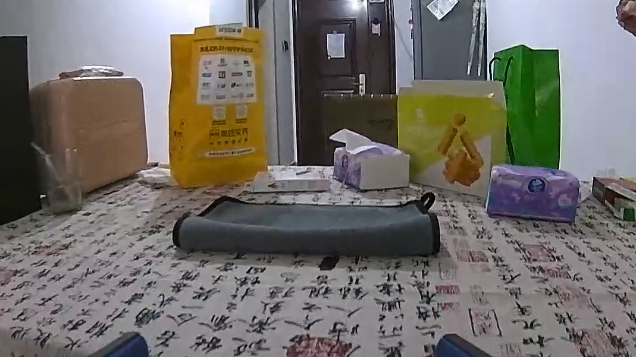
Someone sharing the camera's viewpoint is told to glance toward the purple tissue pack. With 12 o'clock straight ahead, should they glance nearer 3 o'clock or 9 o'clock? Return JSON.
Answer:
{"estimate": "3 o'clock"}
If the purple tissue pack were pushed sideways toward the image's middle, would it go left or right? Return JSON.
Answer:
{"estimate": "left"}
